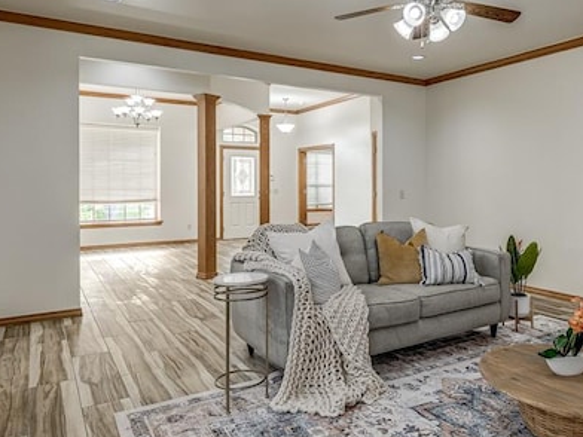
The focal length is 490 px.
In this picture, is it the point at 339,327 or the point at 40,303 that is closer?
the point at 339,327

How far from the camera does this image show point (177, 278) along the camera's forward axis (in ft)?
22.9

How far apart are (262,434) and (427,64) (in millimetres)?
4840

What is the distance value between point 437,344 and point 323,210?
8.18m

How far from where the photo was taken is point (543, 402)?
6.58ft

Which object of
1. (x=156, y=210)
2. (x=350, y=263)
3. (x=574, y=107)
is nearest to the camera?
(x=350, y=263)

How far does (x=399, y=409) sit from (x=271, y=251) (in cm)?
138

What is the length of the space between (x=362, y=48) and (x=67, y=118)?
3015 millimetres

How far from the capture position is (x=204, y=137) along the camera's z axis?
6.95m

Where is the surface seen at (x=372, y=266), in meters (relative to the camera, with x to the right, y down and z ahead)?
(0.67, 0.39, 3.96)

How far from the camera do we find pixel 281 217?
11702 millimetres

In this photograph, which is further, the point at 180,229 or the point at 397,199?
the point at 180,229

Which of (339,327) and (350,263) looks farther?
(350,263)

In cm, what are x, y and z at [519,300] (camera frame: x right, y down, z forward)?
(197, 72, 404)

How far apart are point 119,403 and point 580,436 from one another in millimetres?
2490

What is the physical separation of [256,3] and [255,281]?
244cm

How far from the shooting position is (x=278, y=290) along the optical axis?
3137mm

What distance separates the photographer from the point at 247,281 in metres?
2.93

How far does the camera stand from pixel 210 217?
688 cm

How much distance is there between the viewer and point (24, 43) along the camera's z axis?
476cm

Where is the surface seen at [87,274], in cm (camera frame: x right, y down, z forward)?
(-283, 76, 753)

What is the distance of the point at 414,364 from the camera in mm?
3420

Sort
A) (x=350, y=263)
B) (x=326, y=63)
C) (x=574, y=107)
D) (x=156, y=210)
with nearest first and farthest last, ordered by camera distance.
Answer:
(x=350, y=263) → (x=574, y=107) → (x=326, y=63) → (x=156, y=210)
